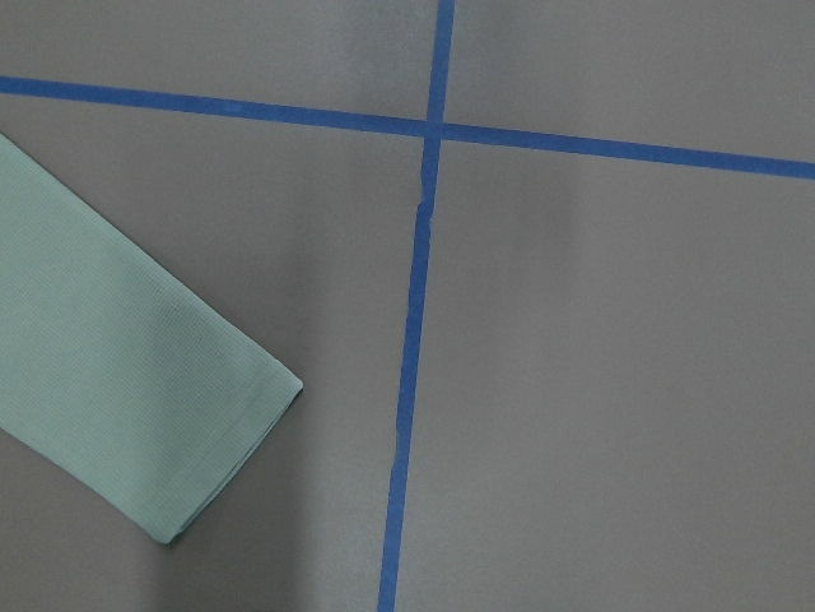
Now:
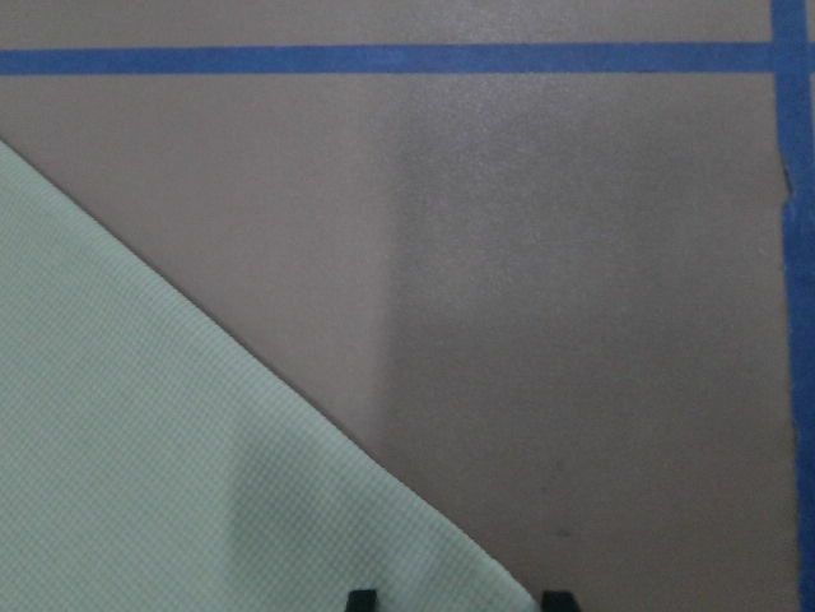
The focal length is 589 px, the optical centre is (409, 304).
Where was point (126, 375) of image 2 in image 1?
[94, 272]
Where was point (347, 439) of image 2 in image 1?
[210, 306]
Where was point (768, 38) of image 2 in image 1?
[424, 118]
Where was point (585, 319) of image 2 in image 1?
[324, 254]
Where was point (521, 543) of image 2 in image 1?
[289, 352]
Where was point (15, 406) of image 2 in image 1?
[32, 286]
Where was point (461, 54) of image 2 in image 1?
[272, 110]
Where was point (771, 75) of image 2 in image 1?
[422, 138]
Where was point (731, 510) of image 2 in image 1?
[378, 339]
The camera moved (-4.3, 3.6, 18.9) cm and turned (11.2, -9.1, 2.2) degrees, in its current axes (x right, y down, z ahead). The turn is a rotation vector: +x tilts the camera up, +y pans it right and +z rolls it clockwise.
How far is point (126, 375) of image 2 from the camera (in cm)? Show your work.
In image 1: (94, 272)
Lens distortion: small
With the camera's turn undone = (94, 272) rotated by (-11.2, 9.1, -2.2) degrees = (205, 396)
Shift in x = 205 − 126 = 79 px
Pixels from centre = 205 − 409 = -204 px
Depth = (focal length × move right − pixels from centre × move ahead) ÷ shift = (589 × (-4.3) − (-204) × 18.9) ÷ 79 = (-2532.7 − (-3855.6)) ÷ 79 = 1322.9 ÷ 79 = 16.7 cm
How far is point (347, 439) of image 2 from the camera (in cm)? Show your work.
In image 1: (210, 306)
Lens distortion: small
With the camera's turn undone = (210, 306) rotated by (-11.2, 9.1, -2.2) degrees = (309, 426)
Shift in x = 309 − 347 = -38 px
Pixels from centre = 309 − 409 = -100 px
Depth = (focal length × move right − pixels from centre × move ahead) ÷ shift = (589 × (-4.3) − (-100) × 18.9) ÷ (-38) = (-2532.7 − (-1890)) ÷ (-38) = -642.7 ÷ (-38) = 16.9 cm
